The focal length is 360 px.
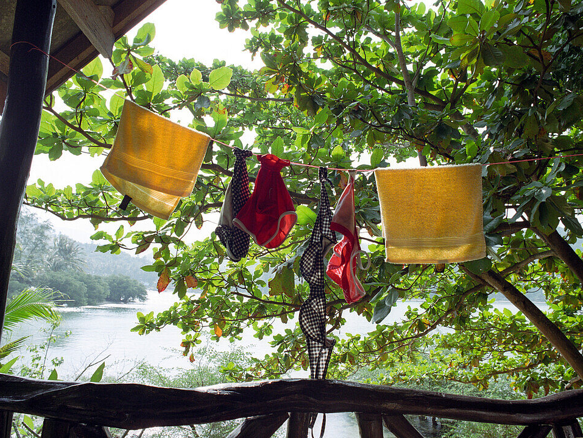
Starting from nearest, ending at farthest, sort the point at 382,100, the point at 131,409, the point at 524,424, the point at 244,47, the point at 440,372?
the point at 131,409 → the point at 524,424 → the point at 382,100 → the point at 244,47 → the point at 440,372

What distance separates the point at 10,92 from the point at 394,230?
1.29m

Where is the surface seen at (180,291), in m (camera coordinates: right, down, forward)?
(-0.55, 0.36, 1.78)

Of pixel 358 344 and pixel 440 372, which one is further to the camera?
pixel 440 372

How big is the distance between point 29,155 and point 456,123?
1.53 m

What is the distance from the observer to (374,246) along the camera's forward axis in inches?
87.1

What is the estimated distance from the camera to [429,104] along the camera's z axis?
6.85 ft

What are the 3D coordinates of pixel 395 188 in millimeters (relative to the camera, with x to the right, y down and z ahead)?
(354, -105, 1244)

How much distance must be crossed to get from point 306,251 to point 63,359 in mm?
4403

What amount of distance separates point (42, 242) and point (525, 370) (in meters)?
5.60

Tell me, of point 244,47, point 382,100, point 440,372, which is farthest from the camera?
point 440,372

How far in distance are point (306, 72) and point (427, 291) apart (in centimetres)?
162

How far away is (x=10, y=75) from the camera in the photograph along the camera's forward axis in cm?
108

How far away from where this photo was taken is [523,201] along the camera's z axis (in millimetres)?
1208

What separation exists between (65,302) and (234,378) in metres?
3.65

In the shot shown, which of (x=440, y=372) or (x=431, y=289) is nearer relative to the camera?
(x=431, y=289)

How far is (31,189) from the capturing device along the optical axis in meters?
1.70

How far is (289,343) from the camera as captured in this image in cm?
224

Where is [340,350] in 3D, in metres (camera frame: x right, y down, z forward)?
(0.35, 0.96, 2.64)

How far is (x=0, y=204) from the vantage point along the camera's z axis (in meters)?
0.98

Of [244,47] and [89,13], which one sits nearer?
[89,13]

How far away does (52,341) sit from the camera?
13.8 feet

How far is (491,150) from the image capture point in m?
1.29
